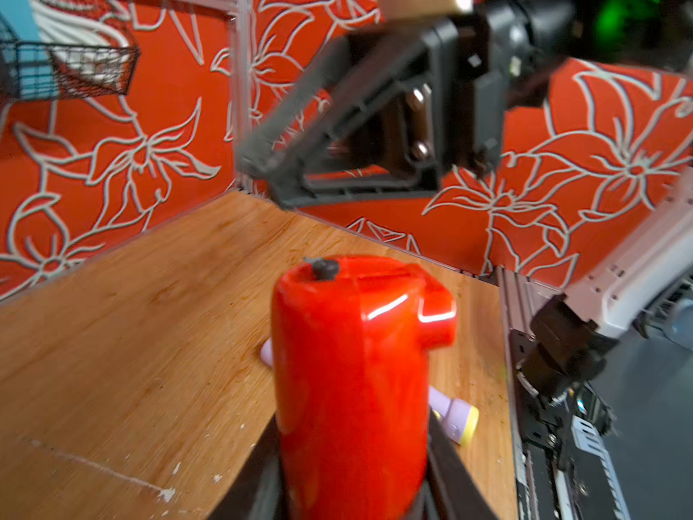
Camera-to-little grey plug at pixel (322,268) range? Report lengths in cm.
7.0

Check whether the distance from the camera to the surface at (103,175) exceeds 30 cm.
yes

How far off is the little grey plug at pixel (322,268) from the surface at (103,175)? Report lengths in cm.
62.3

How far apart, point to point, are the surface at (68,170) and the surface at (612,435)? Report lengths in cm.
89.8

